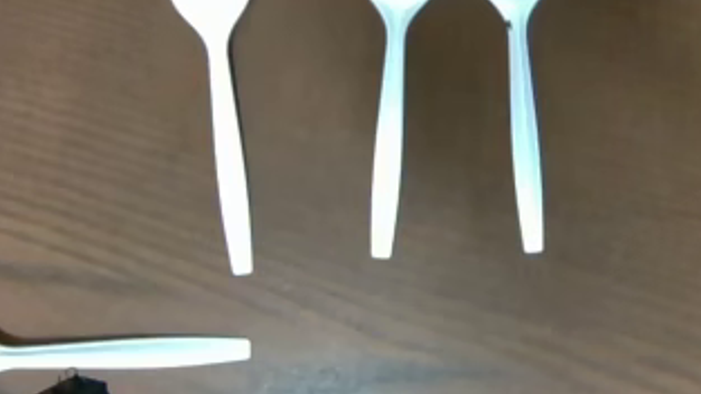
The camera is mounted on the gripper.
[INFO] the spot at (442, 372) distance to camera: 31.2 centimetres
[INFO] the spot at (578, 285) distance to camera: 30.8 centimetres
[INFO] the spot at (265, 189) distance to camera: 32.6 centimetres
[INFO] the spot at (670, 269) distance to camera: 30.4 centimetres
[INFO] the spot at (449, 81) distance to camera: 32.0 centimetres
[INFO] the spot at (527, 43) distance to camera: 31.8 centimetres
[INFO] distance camera to the spot at (525, 133): 31.4 centimetres
